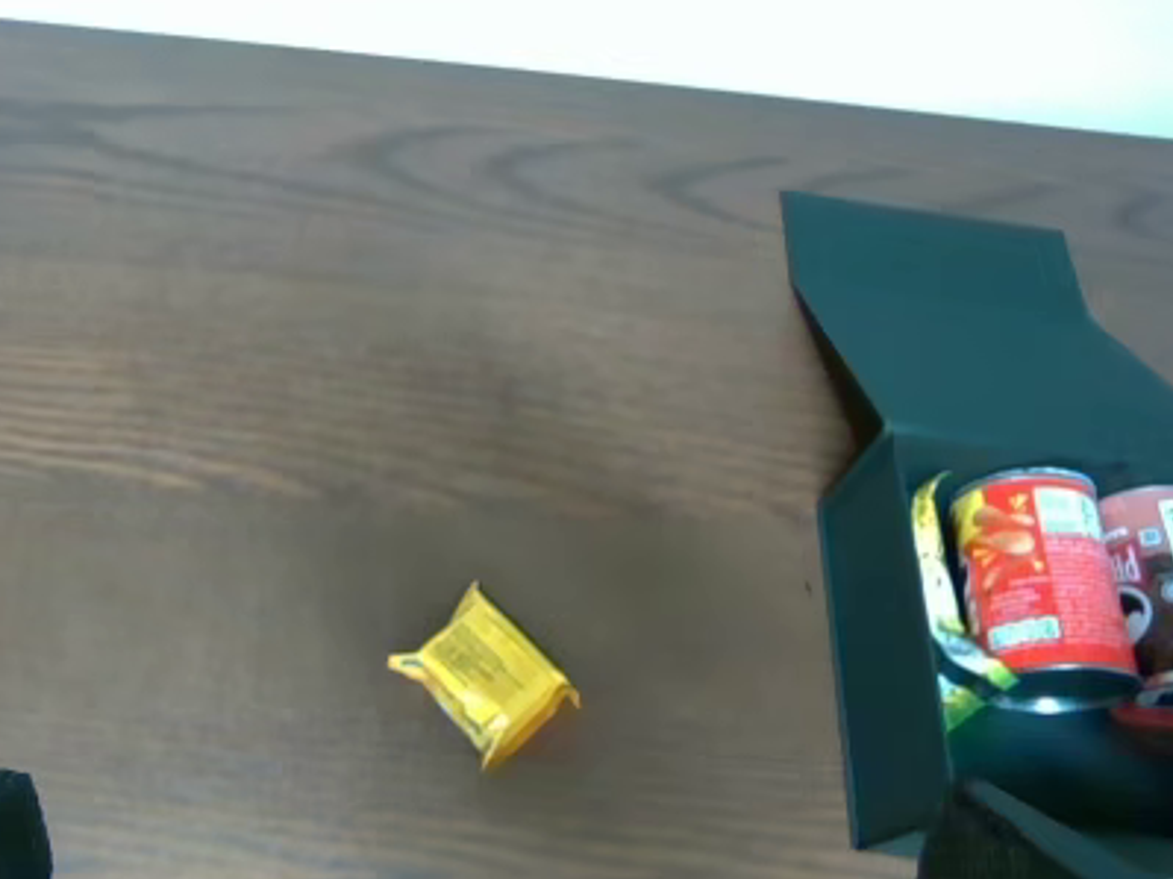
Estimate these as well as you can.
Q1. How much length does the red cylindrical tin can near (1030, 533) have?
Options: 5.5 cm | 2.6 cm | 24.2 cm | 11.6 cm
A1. 11.6 cm

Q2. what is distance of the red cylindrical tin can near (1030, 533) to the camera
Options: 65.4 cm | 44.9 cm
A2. 44.9 cm

